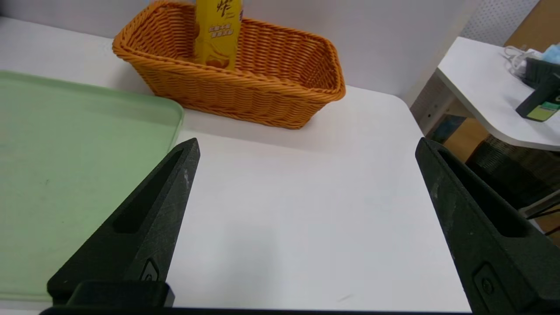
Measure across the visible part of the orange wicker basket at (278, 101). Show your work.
Real size ≈ 28.8 cm
Edge pixels: (115, 38), (344, 93)
Apparent size = √((344 − 115)² + (93 − 38)²) = 236 px
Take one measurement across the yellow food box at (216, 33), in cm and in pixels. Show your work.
Real size ≈ 5.3 cm
Edge pixels: (197, 33), (238, 35)
Apparent size = √((238 − 197)² + (35 − 33)²) = 41 px
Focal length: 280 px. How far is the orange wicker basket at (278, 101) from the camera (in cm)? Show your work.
Distance from the camera = focal length × real size / apparent size = 280 × 28.8 / 236 = 34.2 cm
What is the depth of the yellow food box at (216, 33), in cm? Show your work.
Distance from the camera = focal length × real size / apparent size = 280 × 5.3 / 41 = 36.2 cm
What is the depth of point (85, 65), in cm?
42.7
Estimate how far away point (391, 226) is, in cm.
34.0
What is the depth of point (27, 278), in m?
0.222
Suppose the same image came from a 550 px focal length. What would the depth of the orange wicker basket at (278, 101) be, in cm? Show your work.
Distance from the camera = focal length × real size / apparent size = 550 × 28.8 / 236 = 67.1 cm
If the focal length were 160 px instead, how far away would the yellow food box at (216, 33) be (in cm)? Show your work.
Distance from the camera = focal length × real size / apparent size = 160 × 5.3 / 41 = 20.7 cm
